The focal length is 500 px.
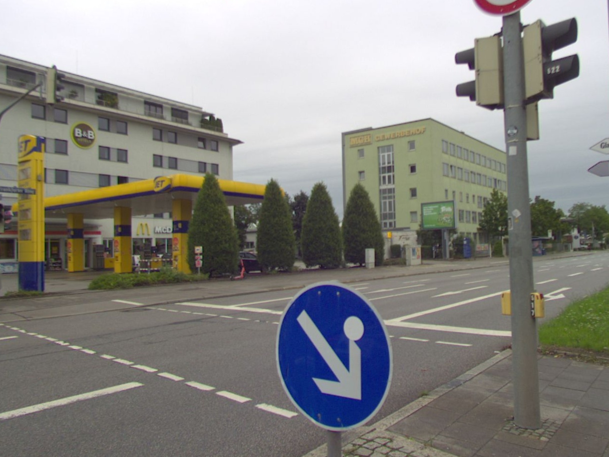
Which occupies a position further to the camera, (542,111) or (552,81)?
(542,111)

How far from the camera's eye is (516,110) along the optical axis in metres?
4.00

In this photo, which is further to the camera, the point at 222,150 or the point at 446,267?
the point at 222,150

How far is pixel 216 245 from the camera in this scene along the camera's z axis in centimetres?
2529

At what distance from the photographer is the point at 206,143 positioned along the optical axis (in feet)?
196

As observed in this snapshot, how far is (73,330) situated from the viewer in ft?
37.4

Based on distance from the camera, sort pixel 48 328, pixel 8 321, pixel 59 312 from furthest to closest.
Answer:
pixel 59 312
pixel 8 321
pixel 48 328

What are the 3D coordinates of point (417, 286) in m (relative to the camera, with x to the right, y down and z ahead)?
(4.91, 2.45, 21.63)

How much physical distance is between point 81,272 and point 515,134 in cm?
4141

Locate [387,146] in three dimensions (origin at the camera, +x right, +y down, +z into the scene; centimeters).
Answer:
(1229, -1178, 7335)

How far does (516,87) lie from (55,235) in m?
47.9

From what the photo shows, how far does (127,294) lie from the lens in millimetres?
19728

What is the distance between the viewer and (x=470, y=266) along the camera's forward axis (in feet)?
143

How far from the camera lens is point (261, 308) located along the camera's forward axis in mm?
14248

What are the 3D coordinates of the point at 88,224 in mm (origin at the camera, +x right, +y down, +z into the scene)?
(-20463, -348, 47969)

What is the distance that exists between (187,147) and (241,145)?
8301 millimetres

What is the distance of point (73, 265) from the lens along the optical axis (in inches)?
1568

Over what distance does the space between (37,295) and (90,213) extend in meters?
21.7

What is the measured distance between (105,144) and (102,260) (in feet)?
44.0

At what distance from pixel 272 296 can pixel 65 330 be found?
28.3 feet

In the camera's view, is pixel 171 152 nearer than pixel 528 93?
No

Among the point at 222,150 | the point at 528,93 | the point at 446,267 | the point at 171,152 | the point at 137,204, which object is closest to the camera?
the point at 528,93

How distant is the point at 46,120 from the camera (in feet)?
149
